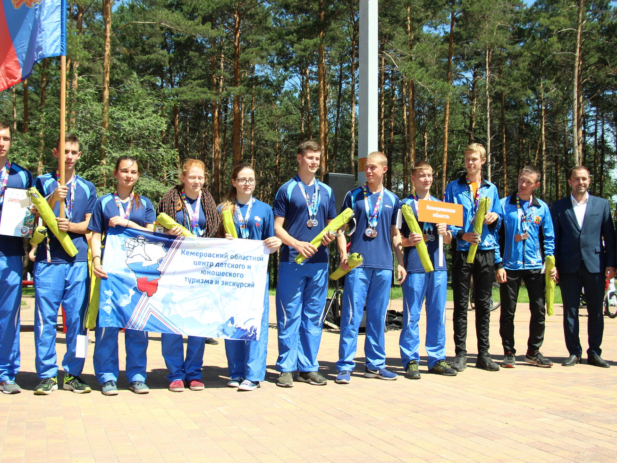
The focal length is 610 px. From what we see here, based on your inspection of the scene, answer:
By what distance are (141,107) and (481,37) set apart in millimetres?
17062

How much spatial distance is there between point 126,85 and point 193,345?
22.8 metres

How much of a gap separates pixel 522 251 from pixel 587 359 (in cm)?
169

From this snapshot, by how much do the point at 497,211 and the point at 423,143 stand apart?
3557 centimetres

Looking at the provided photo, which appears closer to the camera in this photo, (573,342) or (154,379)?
(154,379)

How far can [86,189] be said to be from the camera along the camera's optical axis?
569 cm

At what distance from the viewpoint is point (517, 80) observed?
116 feet

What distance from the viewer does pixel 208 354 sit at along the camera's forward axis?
7.83 meters

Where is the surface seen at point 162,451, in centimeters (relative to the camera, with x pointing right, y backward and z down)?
(-92, -386, 137)

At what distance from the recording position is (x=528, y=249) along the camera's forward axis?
7.02 metres

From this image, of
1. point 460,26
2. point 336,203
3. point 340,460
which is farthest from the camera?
point 460,26

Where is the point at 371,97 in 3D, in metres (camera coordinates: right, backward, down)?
(0.95, -9.19, -2.01)

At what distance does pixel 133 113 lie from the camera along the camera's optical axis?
24.8 m

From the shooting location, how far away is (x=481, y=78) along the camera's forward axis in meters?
35.3

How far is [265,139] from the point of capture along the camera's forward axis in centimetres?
4478

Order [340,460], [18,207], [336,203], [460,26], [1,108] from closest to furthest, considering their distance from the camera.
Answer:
[340,460], [18,207], [336,203], [460,26], [1,108]

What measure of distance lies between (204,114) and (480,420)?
3835 cm

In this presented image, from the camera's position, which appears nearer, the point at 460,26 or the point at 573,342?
the point at 573,342

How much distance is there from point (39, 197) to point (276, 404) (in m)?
2.65

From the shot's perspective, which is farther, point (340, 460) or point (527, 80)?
point (527, 80)

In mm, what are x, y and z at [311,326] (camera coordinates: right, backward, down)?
(27, -5949, 913)

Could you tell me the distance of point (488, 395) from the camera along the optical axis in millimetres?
5494

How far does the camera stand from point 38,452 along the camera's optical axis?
149 inches
